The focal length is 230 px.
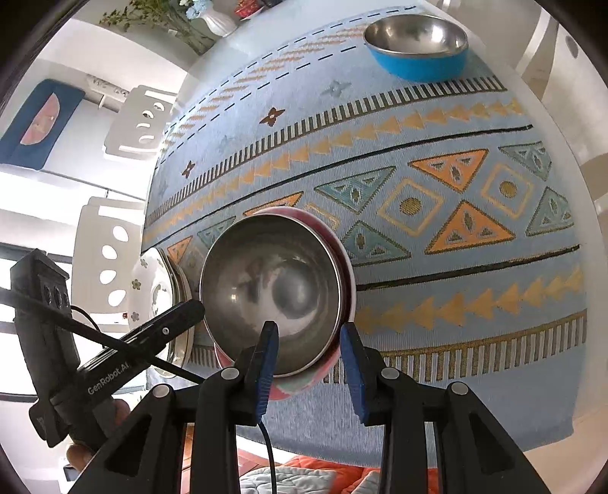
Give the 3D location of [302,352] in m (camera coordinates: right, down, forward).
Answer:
(-0.003, 0.056, 0.152)

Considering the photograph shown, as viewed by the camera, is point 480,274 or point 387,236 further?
point 387,236

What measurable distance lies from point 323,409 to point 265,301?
0.127 m

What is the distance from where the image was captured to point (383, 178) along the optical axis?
0.657 feet

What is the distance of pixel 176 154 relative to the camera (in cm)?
42.0

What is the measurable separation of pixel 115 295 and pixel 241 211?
1.567 feet

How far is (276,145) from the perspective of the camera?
0.886 feet

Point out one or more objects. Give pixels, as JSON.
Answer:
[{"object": "pink bowl", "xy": [273, 288]}, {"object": "blue bowl", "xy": [417, 66]}]

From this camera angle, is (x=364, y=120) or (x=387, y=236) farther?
(x=364, y=120)

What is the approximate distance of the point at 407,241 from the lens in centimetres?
18.5

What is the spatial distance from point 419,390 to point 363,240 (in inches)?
6.15

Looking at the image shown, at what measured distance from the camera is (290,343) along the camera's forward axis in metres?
0.163

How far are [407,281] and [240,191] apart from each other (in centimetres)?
23.1

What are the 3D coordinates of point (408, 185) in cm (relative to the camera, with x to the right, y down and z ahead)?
(9.2, -7.6, 18.8)

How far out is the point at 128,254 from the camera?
501 millimetres

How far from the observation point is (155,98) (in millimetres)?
550

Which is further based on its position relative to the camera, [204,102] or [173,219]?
[204,102]

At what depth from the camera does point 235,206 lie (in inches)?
11.41
